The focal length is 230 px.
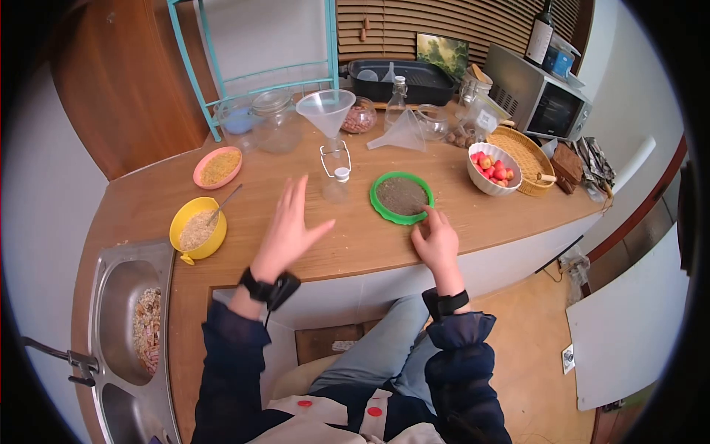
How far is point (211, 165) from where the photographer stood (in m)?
0.497

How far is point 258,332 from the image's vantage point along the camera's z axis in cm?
31.9

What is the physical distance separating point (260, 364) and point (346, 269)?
9.00 inches

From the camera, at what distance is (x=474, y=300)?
112.9 centimetres

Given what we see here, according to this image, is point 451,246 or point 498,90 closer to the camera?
point 451,246

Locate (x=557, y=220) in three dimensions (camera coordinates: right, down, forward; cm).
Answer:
(55.5, 0.3, 41.2)

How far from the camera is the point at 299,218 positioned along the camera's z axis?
317mm

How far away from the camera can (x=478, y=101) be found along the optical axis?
45.2cm

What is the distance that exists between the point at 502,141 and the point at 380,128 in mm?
422

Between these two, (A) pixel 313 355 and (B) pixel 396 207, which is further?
(A) pixel 313 355

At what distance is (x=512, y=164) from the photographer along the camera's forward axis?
0.442 metres

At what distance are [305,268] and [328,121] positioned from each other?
0.245 metres

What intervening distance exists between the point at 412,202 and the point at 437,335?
261 mm

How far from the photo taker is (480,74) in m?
0.596

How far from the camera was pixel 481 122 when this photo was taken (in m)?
0.492

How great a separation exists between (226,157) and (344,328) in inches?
34.56

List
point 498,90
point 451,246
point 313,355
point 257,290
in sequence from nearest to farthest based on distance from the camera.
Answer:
point 257,290
point 451,246
point 498,90
point 313,355

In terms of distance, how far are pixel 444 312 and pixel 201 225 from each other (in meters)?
0.479

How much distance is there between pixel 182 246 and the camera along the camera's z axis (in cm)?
37.2

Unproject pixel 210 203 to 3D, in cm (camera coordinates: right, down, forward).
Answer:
(-27.7, -3.1, 39.4)

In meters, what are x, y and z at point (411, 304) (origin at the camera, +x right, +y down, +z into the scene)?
(0.185, 0.254, 0.624)

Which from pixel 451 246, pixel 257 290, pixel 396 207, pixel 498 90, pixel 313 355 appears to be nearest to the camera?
pixel 257 290

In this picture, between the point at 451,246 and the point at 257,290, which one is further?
the point at 451,246
